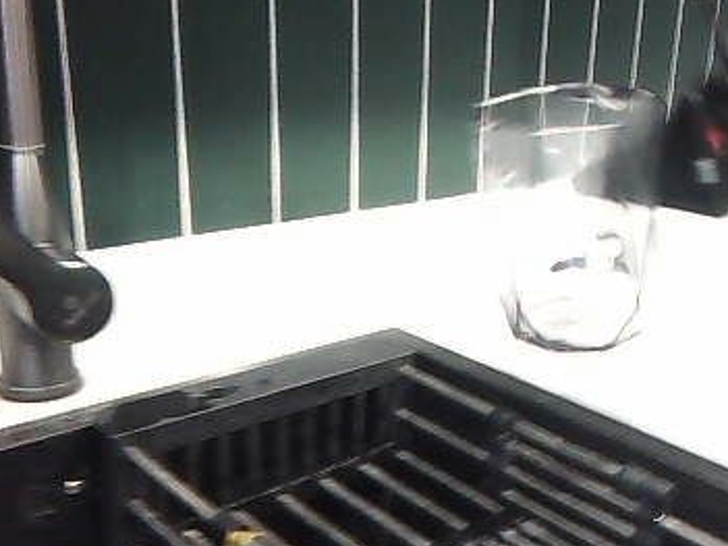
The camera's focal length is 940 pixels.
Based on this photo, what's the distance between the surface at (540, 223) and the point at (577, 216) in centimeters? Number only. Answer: 1.5
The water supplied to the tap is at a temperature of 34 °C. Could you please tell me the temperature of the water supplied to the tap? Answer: 34 °C
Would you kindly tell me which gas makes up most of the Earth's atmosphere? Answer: Nitrogen
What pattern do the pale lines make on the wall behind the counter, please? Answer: Vertical stripes
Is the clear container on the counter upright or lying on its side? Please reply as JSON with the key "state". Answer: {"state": "upright"}
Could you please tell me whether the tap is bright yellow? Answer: No, it's dark.
